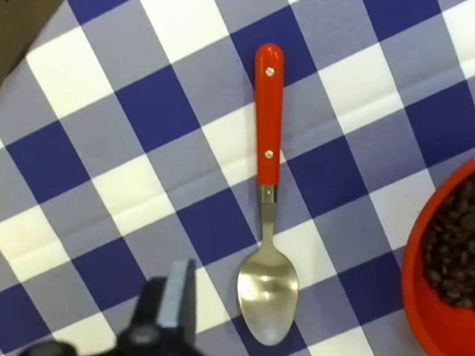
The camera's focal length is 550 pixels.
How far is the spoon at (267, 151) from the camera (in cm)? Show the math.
Physical span ≈ 20.1 cm
Edges: (267, 44), (267, 345)
Span in the image = 345 - 44 = 301 px
Depth = focal length × physical span / span in the image = 550 × 20.1 / 301 = 36.7 cm
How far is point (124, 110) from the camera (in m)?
0.349
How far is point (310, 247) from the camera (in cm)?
37.1
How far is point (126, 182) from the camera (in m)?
0.361
